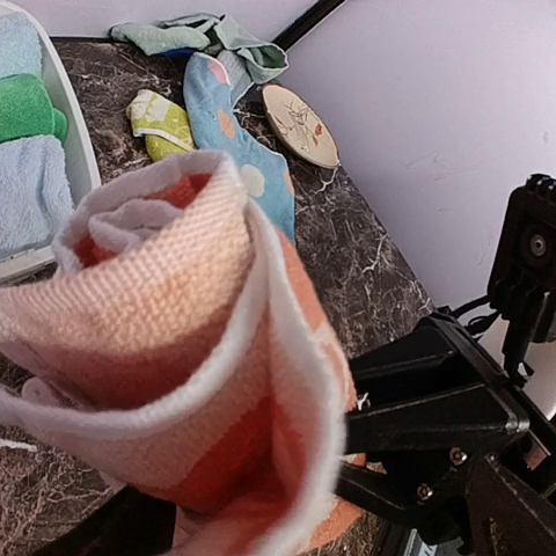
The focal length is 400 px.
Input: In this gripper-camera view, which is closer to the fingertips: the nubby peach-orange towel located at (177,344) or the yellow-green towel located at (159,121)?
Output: The nubby peach-orange towel.
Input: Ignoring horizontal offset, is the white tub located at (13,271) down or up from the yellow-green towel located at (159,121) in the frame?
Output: Down.
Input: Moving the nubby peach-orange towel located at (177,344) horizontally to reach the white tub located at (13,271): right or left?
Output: Left.
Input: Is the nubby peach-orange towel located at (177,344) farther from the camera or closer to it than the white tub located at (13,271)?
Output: Closer.
